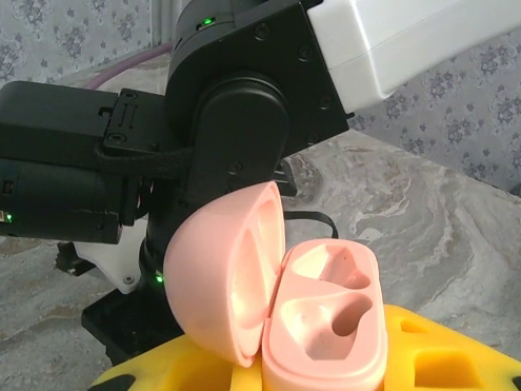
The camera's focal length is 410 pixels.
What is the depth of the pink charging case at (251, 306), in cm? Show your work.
Actual size: about 3.6 cm
Opposite edges: (171, 306), (382, 306)
Size in the image = 382 - 171 = 211 px
Depth = focal length * actual size / size in the image = 410 * 3.6 / 211 = 7.0 cm
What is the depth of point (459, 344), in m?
0.071
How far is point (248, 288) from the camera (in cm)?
6.9
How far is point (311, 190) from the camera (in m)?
0.542
